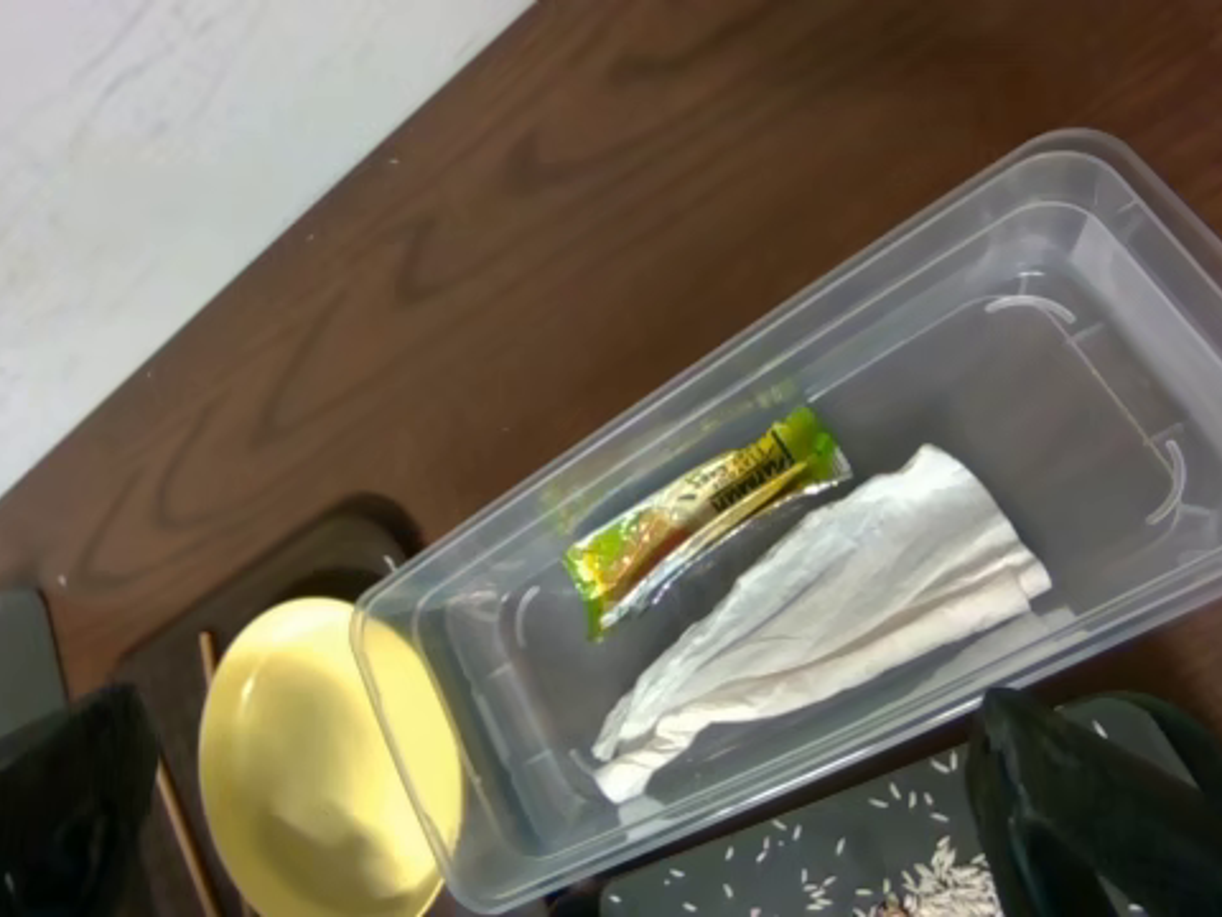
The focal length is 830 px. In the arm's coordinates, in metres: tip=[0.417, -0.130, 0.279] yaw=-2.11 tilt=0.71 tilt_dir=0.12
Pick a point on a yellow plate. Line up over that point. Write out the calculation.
Yellow plate: at (311, 816)
Spot straight below the gripper: (862, 612)
Offset right in the image ≈ -0.306 m
Offset up in the image ≈ -0.128 m
Image right, in the arm's axes = (cos(yaw), sin(yaw)) = (cos(-2.11), sin(-2.11)) = (-0.513, -0.858)
Image up, in the arm's axes = (-sin(yaw), cos(yaw)) = (0.858, -0.513)
Move = offset right × image right + offset up × image up = -0.306 × (-0.513, -0.858) + (-0.128) × (0.858, -0.513) = (0.047, 0.328) m
Goal = tip + move = (0.417, -0.130) + (0.047, 0.328) = (0.464, 0.198) m
Distance to move = √(0.047² + 0.328²) = 0.331 m
Already lined up (within 0.02 m)? 0.331 ≥ 0.02, so no
